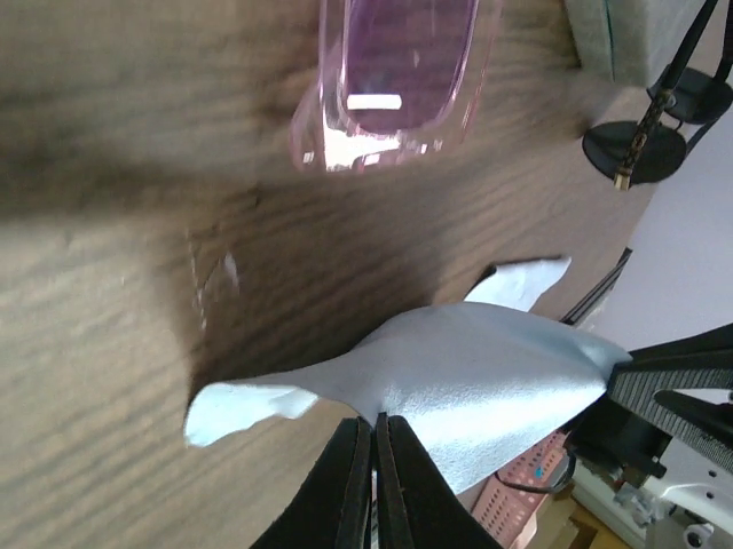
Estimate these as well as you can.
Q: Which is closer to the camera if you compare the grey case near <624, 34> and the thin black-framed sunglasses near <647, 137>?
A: grey case
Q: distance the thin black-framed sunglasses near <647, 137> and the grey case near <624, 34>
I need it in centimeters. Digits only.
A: 7.7
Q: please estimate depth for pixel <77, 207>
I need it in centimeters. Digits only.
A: 8.7
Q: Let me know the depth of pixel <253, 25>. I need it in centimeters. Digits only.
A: 9.5
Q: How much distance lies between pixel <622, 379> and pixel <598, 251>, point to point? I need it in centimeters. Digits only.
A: 36.8
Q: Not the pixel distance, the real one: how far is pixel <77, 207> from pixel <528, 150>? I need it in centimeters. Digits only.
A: 20.5
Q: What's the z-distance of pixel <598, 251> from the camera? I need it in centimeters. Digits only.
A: 49.9
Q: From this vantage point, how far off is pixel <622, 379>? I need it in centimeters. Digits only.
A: 17.3
